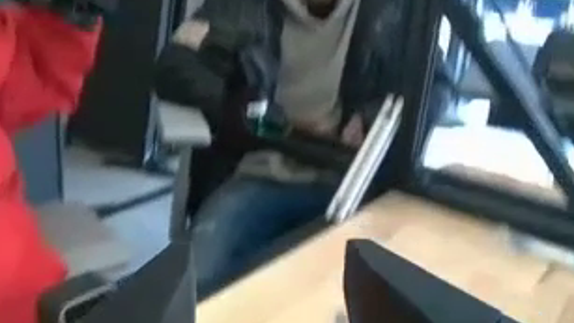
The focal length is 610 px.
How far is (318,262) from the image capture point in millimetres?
549

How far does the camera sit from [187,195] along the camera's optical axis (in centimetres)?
135.9

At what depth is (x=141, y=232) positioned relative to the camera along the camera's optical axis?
214.1 centimetres

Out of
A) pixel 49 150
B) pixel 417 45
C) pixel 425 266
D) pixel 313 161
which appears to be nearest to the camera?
pixel 425 266

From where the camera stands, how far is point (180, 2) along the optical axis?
2.51 metres

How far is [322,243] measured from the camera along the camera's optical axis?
579mm

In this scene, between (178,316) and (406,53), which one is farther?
(406,53)

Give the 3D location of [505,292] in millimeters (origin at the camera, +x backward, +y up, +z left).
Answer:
(-532, -110, -183)

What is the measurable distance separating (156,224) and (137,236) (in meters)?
0.11

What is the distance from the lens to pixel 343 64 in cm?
134.3

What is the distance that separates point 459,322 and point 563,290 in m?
0.52

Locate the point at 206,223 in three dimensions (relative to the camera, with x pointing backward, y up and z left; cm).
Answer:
(-117.7, -12.1, 15.9)

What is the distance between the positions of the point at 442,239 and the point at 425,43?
7.90 inches

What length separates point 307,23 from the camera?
1318mm

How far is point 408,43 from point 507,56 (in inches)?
3.89

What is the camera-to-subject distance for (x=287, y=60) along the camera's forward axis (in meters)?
1.34

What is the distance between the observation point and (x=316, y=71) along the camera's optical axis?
4.421 ft

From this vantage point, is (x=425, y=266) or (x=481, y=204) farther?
(x=481, y=204)

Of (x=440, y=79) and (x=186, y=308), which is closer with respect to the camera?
(x=186, y=308)

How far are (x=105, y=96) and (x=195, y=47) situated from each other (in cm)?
161.4

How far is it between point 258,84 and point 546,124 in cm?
36.5

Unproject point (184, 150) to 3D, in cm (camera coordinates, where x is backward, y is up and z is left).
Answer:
(-135.5, 2.6, 23.5)

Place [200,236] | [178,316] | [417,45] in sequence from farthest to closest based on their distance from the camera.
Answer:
[200,236], [417,45], [178,316]
